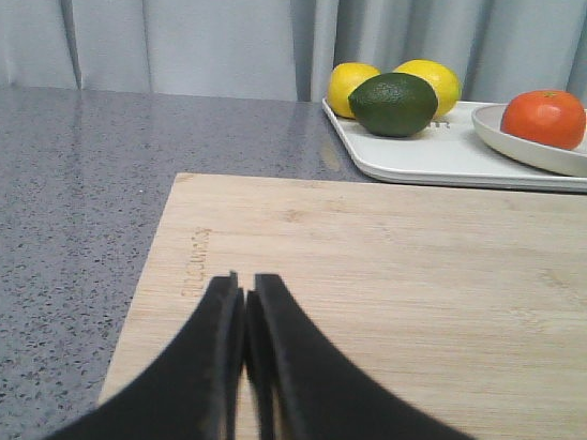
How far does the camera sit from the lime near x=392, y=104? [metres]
Around 0.517 metres

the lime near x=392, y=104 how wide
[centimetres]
Around 7.6 centimetres

